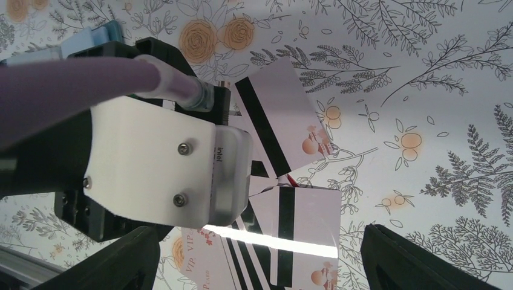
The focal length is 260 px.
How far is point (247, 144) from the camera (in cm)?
10.4
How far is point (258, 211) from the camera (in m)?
0.220
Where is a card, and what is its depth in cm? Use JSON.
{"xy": [268, 93], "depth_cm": 21.1}
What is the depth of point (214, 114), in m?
0.107
